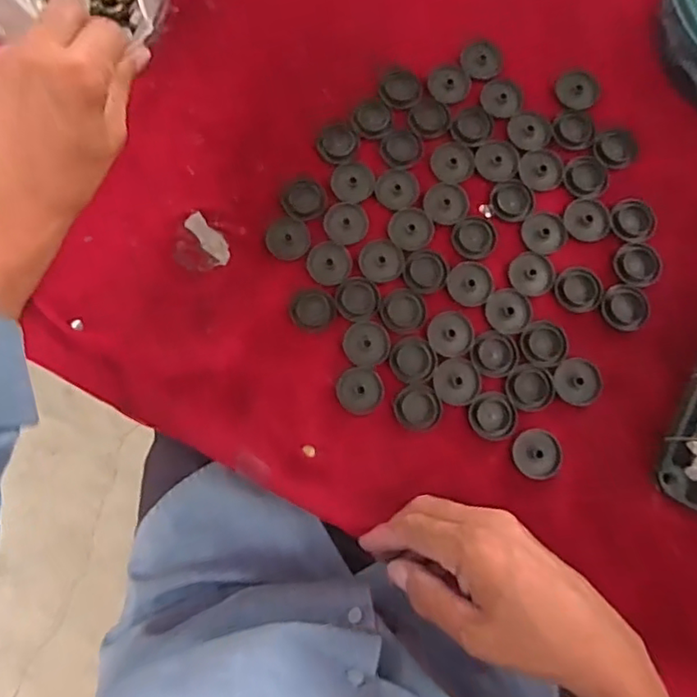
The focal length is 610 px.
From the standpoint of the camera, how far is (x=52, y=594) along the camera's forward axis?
1.109 m

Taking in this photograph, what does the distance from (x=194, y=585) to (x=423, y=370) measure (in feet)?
0.948

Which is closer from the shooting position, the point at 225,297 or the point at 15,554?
the point at 225,297

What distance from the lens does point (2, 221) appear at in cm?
31.2

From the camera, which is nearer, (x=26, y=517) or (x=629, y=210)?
(x=629, y=210)

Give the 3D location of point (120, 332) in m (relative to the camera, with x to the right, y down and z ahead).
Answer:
(-0.174, -0.014, 0.452)

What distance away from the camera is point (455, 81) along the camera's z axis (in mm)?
478

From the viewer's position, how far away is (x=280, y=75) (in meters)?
0.482

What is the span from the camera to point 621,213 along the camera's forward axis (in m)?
0.466

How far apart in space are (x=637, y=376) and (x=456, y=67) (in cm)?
27.3

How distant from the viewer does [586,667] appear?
13.13 inches

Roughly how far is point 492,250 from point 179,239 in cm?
24.0

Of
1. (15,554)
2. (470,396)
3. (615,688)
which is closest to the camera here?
(615,688)

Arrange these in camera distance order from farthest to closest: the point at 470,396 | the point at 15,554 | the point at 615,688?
1. the point at 15,554
2. the point at 470,396
3. the point at 615,688

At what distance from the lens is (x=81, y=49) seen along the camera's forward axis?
0.986 ft

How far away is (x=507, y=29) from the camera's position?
0.487 metres

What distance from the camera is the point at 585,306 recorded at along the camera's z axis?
18.01 inches

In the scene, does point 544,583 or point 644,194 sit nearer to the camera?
point 544,583

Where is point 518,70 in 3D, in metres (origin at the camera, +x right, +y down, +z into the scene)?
(0.135, -0.225, 0.484)

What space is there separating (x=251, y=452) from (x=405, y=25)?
0.361 m

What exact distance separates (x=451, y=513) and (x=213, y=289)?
232mm

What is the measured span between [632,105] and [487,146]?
11.4cm

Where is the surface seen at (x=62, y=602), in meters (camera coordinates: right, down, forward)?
(-0.524, 0.460, 1.115)
